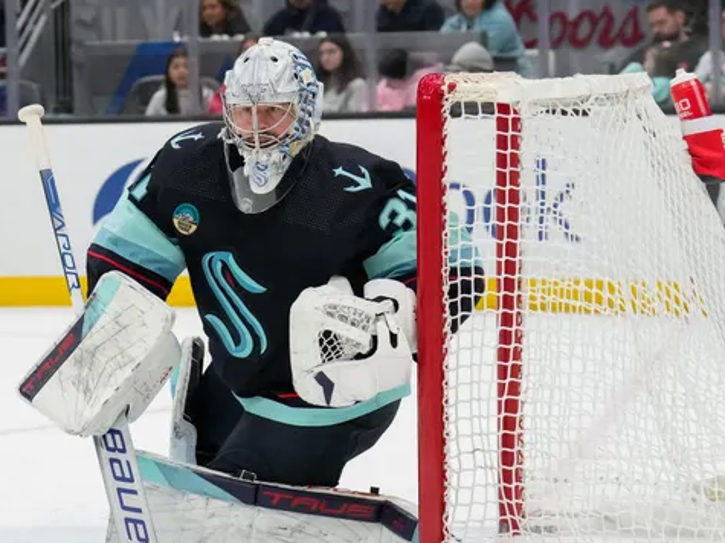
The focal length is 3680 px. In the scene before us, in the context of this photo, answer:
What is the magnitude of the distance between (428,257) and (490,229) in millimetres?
516

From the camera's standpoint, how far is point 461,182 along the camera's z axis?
6.14 meters

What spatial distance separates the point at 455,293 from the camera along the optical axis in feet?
18.8

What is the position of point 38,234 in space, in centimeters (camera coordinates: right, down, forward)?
(-138, -16, 1566)

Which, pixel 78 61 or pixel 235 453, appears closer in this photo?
pixel 235 453

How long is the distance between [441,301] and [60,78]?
33.4 feet

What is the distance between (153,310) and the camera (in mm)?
5594

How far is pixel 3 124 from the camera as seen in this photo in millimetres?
15604

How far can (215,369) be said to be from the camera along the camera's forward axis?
6.15m

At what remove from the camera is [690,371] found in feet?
19.3

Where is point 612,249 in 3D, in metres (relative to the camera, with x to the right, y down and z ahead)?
(0.41, -0.04, 5.97)

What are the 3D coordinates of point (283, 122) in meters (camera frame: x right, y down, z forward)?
(-0.12, -0.23, 5.69)

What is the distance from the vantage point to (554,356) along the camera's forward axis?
19.3 ft

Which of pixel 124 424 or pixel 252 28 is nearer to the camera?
pixel 124 424

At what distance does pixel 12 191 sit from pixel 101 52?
0.71 meters

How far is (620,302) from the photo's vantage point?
233 inches

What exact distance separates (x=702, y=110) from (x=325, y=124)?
29.9 feet

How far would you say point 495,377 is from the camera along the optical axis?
596cm

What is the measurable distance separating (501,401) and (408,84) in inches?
361

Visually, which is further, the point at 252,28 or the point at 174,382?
the point at 252,28

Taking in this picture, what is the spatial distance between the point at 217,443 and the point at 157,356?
85 centimetres
